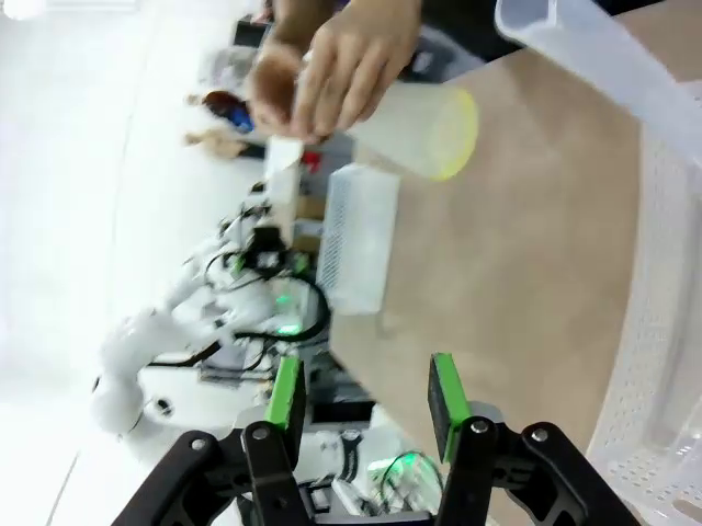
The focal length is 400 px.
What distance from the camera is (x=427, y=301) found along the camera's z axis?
24.06 inches

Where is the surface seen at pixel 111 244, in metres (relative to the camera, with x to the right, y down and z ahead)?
(-2.400, -0.239, 3.434)

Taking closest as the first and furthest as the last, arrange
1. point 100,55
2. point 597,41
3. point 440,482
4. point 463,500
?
point 463,500 < point 597,41 < point 440,482 < point 100,55

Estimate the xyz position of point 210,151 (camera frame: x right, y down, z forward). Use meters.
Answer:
(-1.411, -1.158, 3.630)

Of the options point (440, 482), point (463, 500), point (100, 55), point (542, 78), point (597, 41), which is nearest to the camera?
point (463, 500)

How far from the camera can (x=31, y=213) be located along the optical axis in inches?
119.00

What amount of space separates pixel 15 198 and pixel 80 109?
3.712ft

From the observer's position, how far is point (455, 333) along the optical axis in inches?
21.05

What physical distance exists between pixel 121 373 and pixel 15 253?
380.4 centimetres

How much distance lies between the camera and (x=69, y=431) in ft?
9.008

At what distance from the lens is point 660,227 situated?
0.220m

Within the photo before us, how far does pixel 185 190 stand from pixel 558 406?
388.4 centimetres

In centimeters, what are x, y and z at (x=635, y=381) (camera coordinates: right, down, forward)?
(20.6, 8.3, 23.0)

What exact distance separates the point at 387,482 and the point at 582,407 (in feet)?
2.103

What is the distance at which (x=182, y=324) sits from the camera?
768mm

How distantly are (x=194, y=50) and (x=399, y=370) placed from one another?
12.947 feet

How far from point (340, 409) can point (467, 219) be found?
204.0 centimetres

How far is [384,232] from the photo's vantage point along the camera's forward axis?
742mm

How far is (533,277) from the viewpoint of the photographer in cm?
41.0

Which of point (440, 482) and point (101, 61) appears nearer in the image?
point (440, 482)

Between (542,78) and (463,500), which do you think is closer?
(463,500)

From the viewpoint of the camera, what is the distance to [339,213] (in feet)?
2.932
